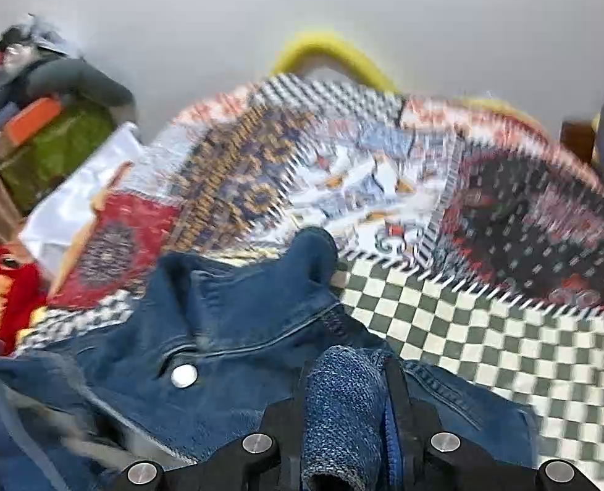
Work out how far the spot at (x=567, y=67) is from the camera's viewpoint.
[A] 38 in
[B] 19 in
-> [A] 38 in
how far between the spot at (x=399, y=228) and the spot at (x=422, y=26)
[A] 41 in
[B] 25 in
[C] 15 in
[D] 9 in
-> [A] 41 in
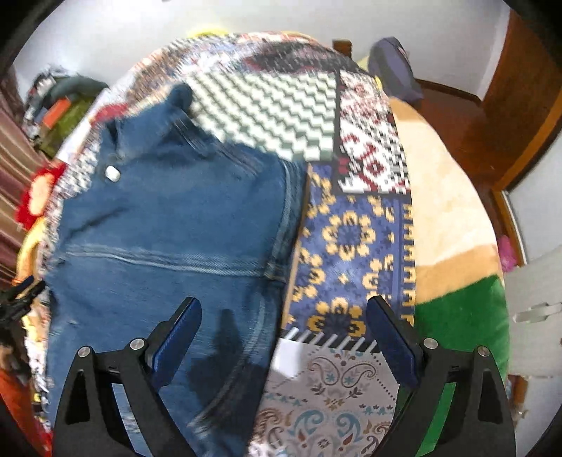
Work out how far the spot at (x=378, y=305) is from the camera's viewpoint.
[A] 11 in
[B] 6 in
[C] 4 in
[D] 19 in
-> [C] 4 in
how far between the spot at (x=339, y=217) and the spot at (x=330, y=173)
[inches] Roughly is fine.
-> 2 in.
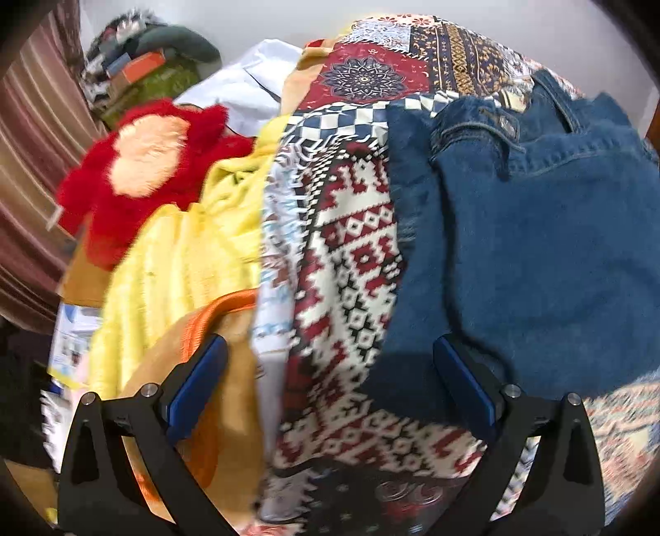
Work out how far the spot at (x=176, y=309) is from the camera's viewpoint.
[A] 2 in
[B] 4 in
[C] 9 in
[D] 1 in
-> [B] 4 in
how far between the spot at (x=291, y=272) and the spot at (x=123, y=341)
[A] 2 in
[B] 3 in
[C] 4 in
-> [C] 4 in
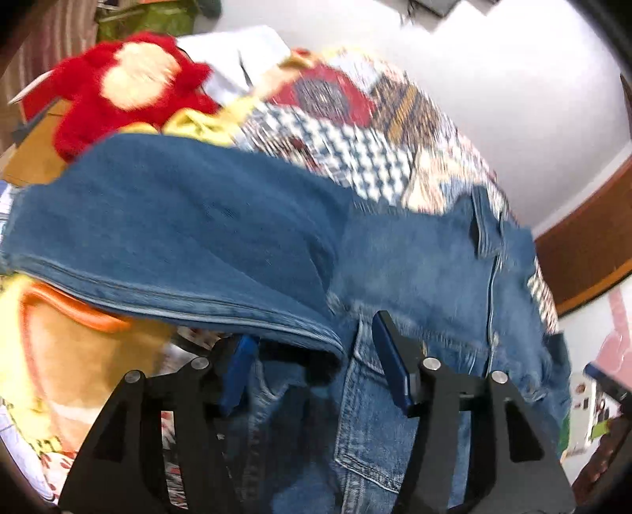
Work out how far the spot at (x=439, y=147) is from the camera's viewpoint.
[A] 13 in
[B] 26 in
[C] 19 in
-> [C] 19 in
how far between the spot at (x=358, y=404) and the spot at (x=439, y=147)
[A] 21 in
[B] 14 in
-> [A] 21 in
